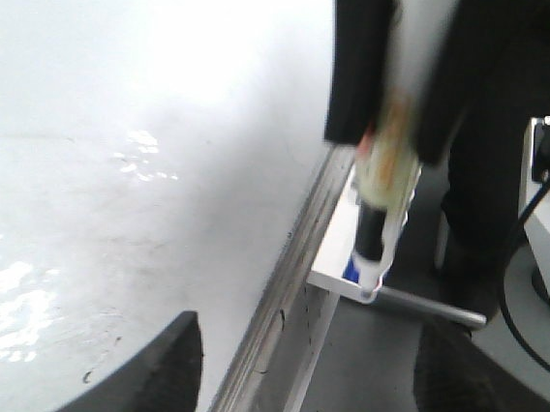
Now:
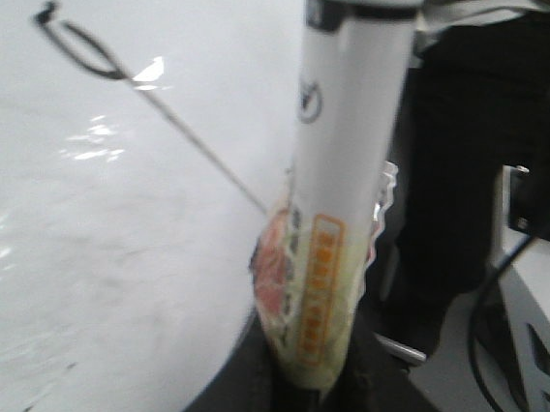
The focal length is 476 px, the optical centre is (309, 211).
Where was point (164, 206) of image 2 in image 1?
[180, 204]
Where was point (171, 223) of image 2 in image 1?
[188, 218]
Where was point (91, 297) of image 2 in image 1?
[128, 284]
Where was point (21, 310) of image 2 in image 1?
[74, 299]
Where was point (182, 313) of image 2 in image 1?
[206, 291]
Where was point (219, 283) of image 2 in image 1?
[236, 264]
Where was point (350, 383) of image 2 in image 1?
on the gripper
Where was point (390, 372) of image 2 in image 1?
on the gripper
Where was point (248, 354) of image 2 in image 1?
on the gripper
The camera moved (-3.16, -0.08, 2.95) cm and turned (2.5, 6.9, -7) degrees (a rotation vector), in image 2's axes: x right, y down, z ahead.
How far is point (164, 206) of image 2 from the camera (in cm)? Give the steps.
Same point in image 1: (180, 204)
Lens distortion: small
Corrected for the turn = (180, 204) rotated by (-2.5, -6.9, 7) degrees = (117, 205)
Parallax in x = 117 − 164 = -47 px
Pixels from centre = 117 − 309 = -192 px
Depth = (focal length × move right − pixels from centre × move ahead) ÷ parallax = (476 × (-3.16) − (-192) × 2.95) ÷ (-47) = (-1504.16 − (-566.4)) ÷ (-47) = -937.76 ÷ (-47) = 20.0 cm
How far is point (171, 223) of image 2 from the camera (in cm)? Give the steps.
Same point in image 1: (188, 218)
Lens distortion: small
Corrected for the turn = (188, 218) rotated by (-2.5, -6.9, 7) degrees = (123, 220)
Parallax in x = 123 − 171 = -48 px
Pixels from centre = 123 − 309 = -186 px
Depth = (focal length × move right − pixels from centre × move ahead) ÷ parallax = (476 × (-3.16) − (-186) × 2.95) ÷ (-48) = (-1504.16 − (-548.7)) ÷ (-48) = -955.46 ÷ (-48) = 19.9 cm
